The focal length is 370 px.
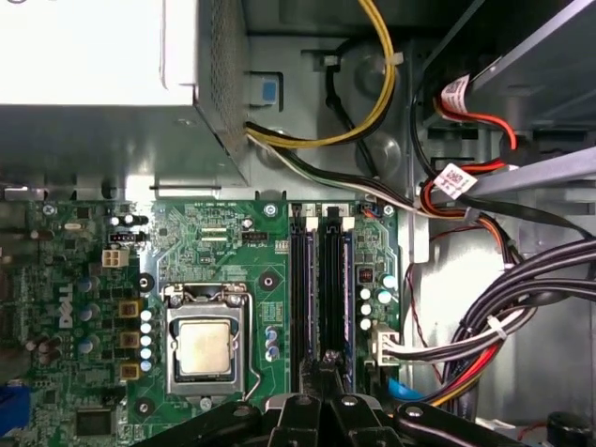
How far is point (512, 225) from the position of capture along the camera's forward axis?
218mm

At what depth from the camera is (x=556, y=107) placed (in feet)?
0.662

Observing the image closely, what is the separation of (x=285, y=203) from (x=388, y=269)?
75mm

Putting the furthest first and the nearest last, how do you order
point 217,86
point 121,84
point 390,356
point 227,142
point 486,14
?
point 390,356, point 486,14, point 227,142, point 217,86, point 121,84

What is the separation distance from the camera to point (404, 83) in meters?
0.245

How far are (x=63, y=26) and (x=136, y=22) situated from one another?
0.055 feet

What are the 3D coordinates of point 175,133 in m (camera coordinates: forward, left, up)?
(0.111, 0.036, 0.027)

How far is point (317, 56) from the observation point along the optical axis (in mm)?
245

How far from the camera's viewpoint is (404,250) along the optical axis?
24.2 cm

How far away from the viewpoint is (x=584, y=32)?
12.7cm

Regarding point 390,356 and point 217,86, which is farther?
point 390,356

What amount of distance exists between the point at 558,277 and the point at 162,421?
0.751 ft

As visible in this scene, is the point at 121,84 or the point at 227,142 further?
the point at 227,142

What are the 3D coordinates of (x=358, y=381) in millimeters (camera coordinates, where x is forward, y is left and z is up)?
(223, -36, -96)

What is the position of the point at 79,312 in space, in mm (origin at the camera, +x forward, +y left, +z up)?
(215, 128, -52)

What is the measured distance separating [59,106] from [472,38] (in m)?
0.177

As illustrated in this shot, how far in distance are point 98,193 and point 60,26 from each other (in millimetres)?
164

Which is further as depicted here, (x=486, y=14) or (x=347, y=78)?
(x=347, y=78)

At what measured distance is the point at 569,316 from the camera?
257 mm

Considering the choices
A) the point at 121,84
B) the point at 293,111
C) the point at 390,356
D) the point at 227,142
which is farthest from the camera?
the point at 293,111

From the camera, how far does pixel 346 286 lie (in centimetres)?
21.1

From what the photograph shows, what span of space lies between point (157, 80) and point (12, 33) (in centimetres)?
3.4

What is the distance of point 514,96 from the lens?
185 millimetres
